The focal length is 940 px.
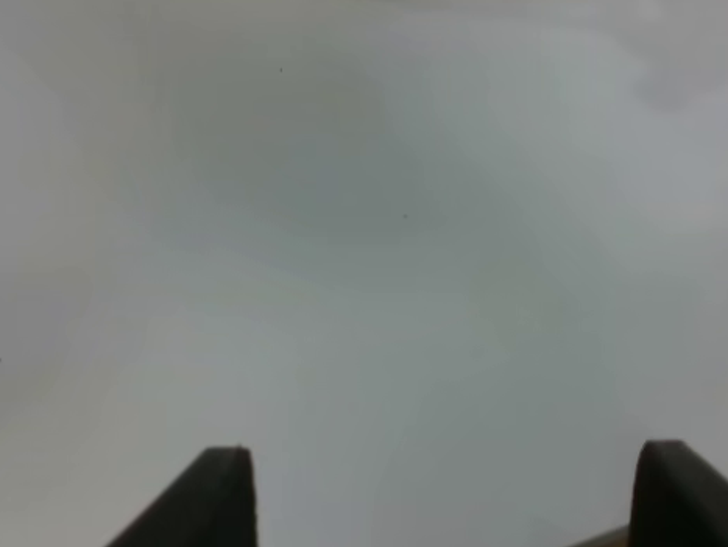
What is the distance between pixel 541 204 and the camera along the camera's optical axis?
0.485m

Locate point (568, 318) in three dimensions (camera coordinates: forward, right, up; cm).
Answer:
(44.0, 9.6, -2.1)

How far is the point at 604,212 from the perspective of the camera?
48.2 centimetres

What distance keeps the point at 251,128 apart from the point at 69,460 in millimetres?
204

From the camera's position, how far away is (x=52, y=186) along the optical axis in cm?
48.2

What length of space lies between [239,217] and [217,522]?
1.189 feet

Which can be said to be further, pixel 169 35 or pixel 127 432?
pixel 169 35

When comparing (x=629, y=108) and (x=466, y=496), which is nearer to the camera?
(x=466, y=496)

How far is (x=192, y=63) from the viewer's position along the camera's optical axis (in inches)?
21.35

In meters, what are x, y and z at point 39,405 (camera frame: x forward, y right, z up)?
(0.405, -0.134, -0.055)

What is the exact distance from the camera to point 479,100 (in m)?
0.532

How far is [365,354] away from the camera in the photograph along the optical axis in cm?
42.4

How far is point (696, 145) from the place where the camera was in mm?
515

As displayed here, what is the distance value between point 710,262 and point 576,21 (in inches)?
7.69

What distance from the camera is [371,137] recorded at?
510 millimetres

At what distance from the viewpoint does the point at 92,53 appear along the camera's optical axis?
1.784 ft

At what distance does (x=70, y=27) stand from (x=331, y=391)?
0.284m

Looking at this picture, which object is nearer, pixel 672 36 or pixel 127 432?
pixel 127 432

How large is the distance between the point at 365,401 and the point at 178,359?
8.4 centimetres

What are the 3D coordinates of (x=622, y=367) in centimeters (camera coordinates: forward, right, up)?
(42.4, 11.8, -4.3)
